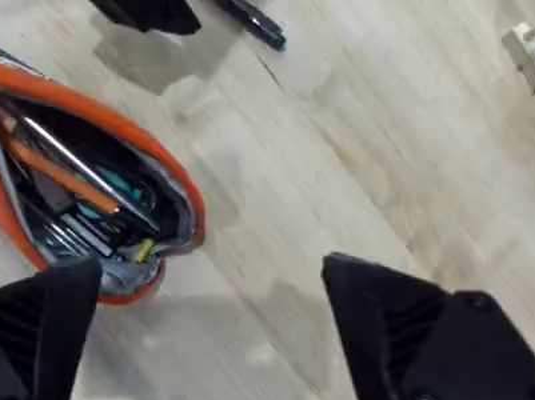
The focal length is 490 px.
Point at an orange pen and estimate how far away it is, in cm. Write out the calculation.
Position in the image: (63, 174)
Opposite edges: (7, 142), (116, 211)
Span in pixels = √((116 − 7)² + (211 − 142)²) = 129 px
Actual span ≈ 8.8 cm
Depth = focal length × actual span / span in pixels = 490 × 8.8 / 129 = 33.4 cm
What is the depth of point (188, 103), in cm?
39.2
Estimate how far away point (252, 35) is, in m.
0.403
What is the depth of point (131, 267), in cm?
33.3
